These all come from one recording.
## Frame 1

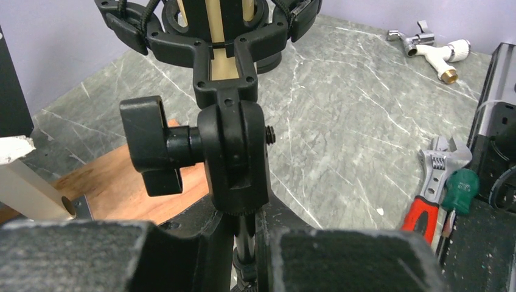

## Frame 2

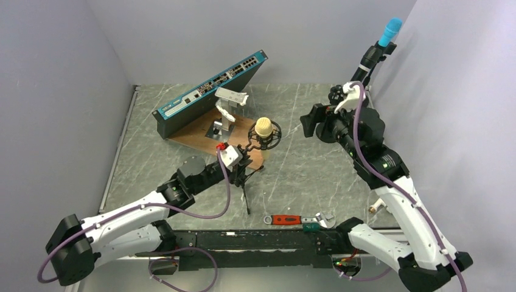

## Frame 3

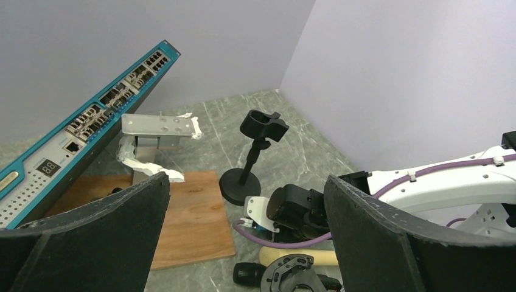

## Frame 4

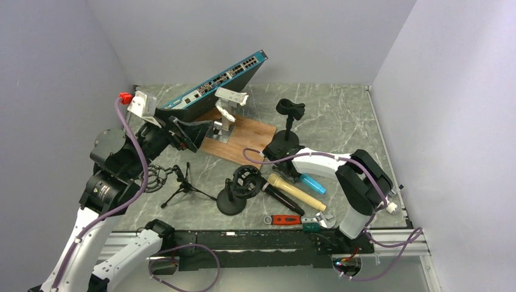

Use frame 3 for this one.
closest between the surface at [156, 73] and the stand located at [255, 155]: The surface at [156, 73]
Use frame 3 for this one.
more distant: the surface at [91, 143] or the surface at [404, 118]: The surface at [404, 118]
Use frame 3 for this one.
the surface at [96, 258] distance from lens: 8 cm
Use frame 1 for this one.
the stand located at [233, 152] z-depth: 7 cm
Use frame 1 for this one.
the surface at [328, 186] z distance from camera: 38 cm
